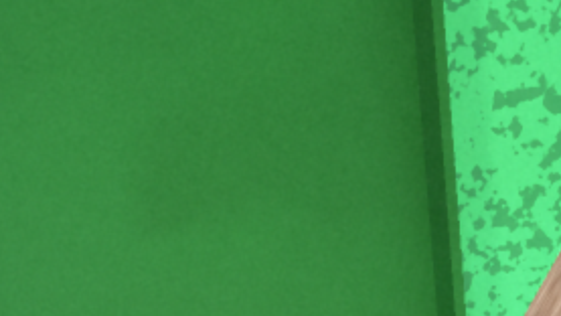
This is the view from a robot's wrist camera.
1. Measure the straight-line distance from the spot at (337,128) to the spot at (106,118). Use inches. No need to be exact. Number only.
3
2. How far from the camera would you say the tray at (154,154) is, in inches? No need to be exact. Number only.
8
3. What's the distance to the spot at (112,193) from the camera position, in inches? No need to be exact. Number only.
8
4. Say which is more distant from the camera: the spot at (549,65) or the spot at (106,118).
spot at (549,65)
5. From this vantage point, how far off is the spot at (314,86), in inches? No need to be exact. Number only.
8
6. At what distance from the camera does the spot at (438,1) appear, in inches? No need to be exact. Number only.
8
